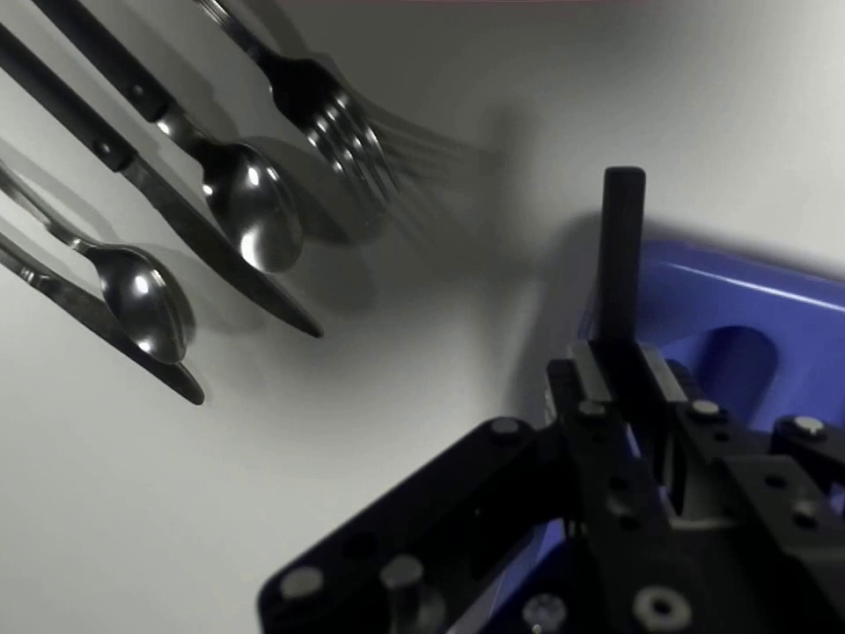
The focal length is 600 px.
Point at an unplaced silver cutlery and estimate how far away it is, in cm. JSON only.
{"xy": [313, 99], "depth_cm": 23.6}
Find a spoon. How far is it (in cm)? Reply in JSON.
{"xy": [141, 291], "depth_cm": 27.5}
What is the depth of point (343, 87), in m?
0.234
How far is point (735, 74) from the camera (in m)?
0.212
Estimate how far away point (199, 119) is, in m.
0.249
